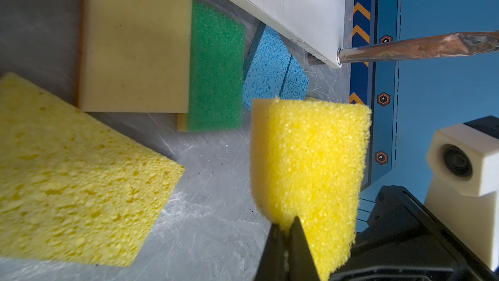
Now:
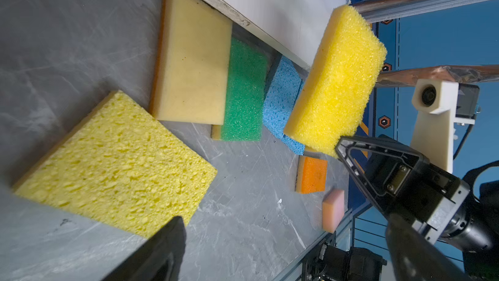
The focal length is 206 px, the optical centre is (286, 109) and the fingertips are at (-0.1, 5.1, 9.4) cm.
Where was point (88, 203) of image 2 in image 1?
out of view
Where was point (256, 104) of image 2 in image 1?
[233, 85]
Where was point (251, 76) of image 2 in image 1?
[224, 51]
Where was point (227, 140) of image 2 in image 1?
[197, 131]
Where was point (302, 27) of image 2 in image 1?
out of view
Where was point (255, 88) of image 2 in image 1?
[230, 66]
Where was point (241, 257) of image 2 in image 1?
[226, 257]
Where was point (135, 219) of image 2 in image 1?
[63, 243]
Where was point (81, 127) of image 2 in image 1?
out of view
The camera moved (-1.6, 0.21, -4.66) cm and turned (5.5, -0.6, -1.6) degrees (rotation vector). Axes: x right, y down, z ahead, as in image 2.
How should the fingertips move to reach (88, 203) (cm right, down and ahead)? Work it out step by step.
In image 1: out of view, so can't triangulate
Estimated depth: about 14.3 cm
Right of the camera: about -13.7 cm
Down from the camera: about 6.1 cm
Offset = (right, down, depth) - fingertips = (-13.7, 6.1, 14.3) - (-0.1, 5.1, 9.4) = (-13.6, 1.0, 4.9) cm
Between the fingers? no
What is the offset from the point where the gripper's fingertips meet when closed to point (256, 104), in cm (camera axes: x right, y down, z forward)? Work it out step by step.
In image 1: (233, 85)
Lens distortion: small
Without the rotation = (233, 85) rotated by (-5.5, 0.6, 1.6) degrees = (236, 103)
Disparity in x = 236 - 256 = -20 px
Pixels from centre = 236 - 286 = -50 px
Depth = (focal length * move right - pixels from centre * move ahead) / disparity = (206 * (-1.6) - (-50) * (-4.66)) / (-20) = (-329.6 - 233) / (-20) = -562.6 / (-20) = 28.1 cm
Right of the camera = (x - centre x) * depth / focal length = (256 - 286) * 28.1 / 206 = -4.1 cm
Down from the camera = (y - centre y) * depth / focal length = (104 - 109) * 28.1 / 206 = -0.7 cm
Offset = (right, down, depth) - fingertips = (-4.1, -0.7, 28.1) - (-0.1, 5.1, 9.4) = (-4.0, -5.8, 18.7) cm
Between the fingers? no
